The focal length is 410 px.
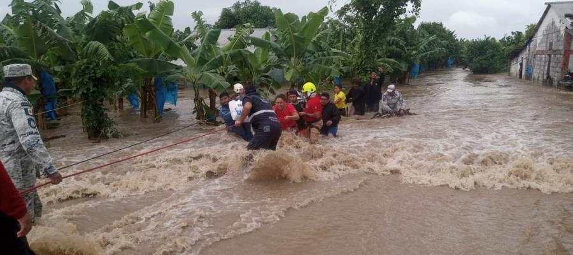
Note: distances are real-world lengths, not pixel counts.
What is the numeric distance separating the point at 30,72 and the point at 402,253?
13.4 ft

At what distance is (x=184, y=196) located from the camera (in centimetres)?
611

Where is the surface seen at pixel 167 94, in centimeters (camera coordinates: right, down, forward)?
(-403, -111, 1395)

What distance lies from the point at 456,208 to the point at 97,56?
27.4 ft

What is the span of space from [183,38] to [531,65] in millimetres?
24114

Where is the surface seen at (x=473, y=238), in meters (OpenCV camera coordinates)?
(2.04, 1.20, 4.46)

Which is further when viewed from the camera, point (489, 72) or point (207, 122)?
point (489, 72)

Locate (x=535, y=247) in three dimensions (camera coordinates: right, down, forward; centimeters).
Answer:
(258, 123, 425)

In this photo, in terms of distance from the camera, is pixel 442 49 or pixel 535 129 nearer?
pixel 535 129

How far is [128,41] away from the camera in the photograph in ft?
38.5

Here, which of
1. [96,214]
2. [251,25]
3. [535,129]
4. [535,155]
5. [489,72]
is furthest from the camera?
[489,72]

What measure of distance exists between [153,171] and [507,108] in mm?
12134

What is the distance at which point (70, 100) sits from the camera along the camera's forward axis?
15.4 m

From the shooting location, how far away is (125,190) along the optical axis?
6379mm

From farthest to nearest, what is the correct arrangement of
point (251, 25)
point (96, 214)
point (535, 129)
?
point (251, 25) > point (535, 129) > point (96, 214)

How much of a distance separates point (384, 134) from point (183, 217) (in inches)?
245

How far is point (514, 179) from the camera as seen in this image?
6.39 meters

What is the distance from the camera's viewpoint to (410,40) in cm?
2659

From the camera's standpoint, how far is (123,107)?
16859mm

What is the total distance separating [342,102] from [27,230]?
10.1m

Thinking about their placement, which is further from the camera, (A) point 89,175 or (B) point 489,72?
(B) point 489,72

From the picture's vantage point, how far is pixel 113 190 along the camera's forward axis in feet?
21.1

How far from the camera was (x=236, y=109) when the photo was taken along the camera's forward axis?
8.50m
